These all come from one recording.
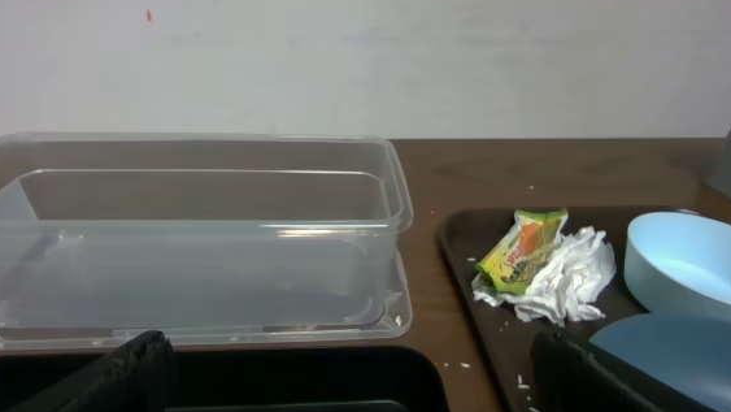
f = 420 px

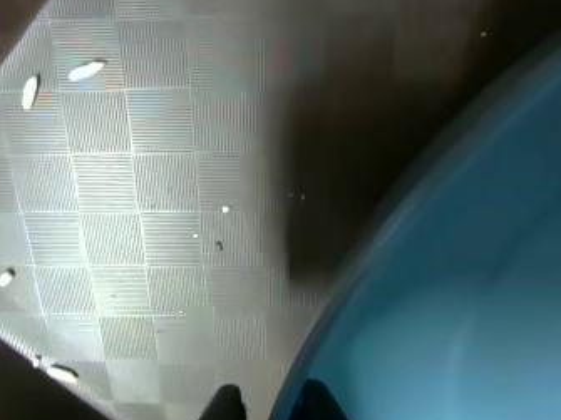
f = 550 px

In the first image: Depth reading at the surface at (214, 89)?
21.7 inches
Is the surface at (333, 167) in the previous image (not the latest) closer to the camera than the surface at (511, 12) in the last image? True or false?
False
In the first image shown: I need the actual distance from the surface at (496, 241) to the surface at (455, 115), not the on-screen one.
10.3 inches
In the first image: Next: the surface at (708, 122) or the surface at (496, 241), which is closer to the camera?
The surface at (496, 241)
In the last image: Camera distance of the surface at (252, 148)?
4.2 inches
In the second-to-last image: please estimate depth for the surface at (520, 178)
20.8 inches
